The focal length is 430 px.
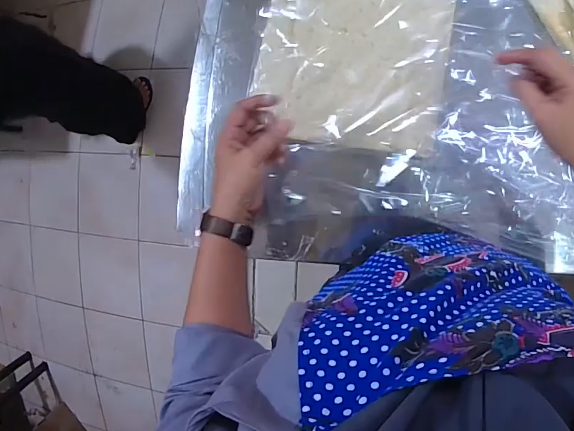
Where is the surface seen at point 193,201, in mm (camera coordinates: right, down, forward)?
(-142, -21, 647)

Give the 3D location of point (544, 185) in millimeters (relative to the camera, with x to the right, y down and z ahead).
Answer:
(344, -43, 509)

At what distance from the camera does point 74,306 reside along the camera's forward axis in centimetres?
162.6

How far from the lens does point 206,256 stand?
441 mm

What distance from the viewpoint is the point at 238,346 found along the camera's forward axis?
424 millimetres

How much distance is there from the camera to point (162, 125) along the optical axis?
1468 mm

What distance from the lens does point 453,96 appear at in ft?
1.742

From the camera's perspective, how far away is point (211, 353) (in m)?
0.410

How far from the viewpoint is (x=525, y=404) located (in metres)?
0.167

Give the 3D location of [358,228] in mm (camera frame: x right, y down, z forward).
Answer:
(95, 17, 573)

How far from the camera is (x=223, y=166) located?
450 millimetres

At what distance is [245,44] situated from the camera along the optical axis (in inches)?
22.44

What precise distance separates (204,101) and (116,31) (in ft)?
3.815
